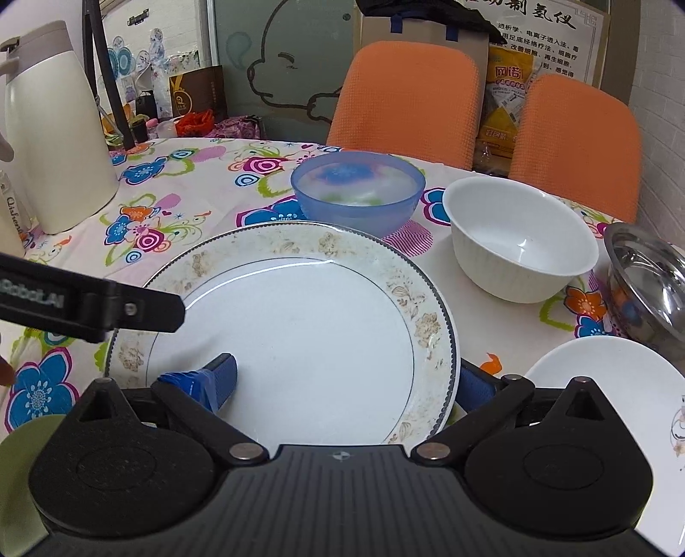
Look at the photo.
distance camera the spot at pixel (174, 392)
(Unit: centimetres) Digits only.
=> 7.7
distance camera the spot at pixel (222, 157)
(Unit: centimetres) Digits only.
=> 37.9
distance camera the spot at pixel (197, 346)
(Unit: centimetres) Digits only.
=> 15.5
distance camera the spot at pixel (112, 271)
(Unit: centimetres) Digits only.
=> 21.8
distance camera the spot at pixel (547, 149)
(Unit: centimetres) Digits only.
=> 59.5
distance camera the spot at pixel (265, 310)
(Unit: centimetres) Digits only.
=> 17.8
